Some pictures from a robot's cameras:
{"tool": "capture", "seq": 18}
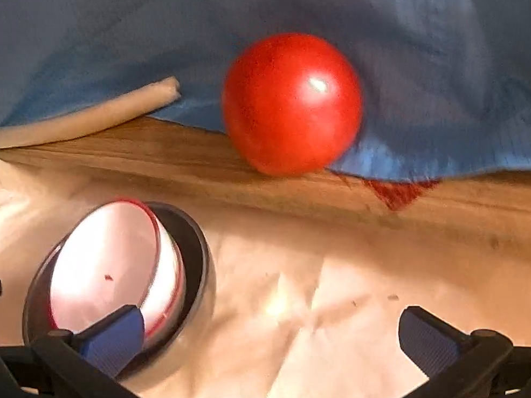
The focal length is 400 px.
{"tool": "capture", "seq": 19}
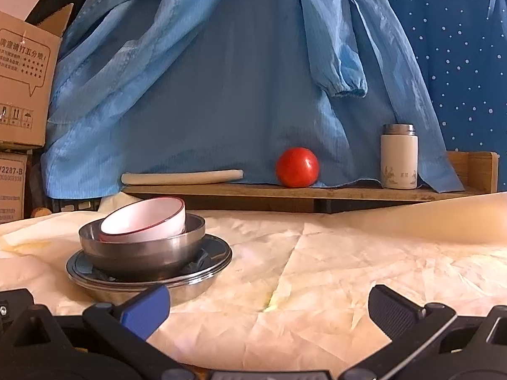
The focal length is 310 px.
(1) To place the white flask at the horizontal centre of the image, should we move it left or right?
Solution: left
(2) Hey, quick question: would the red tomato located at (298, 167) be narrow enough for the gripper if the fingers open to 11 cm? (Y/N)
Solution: Y
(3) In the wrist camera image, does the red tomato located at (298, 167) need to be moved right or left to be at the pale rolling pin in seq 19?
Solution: left
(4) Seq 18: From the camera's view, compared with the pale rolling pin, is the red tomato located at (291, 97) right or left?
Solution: right
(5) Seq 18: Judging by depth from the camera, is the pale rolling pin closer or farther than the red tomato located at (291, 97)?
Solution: farther
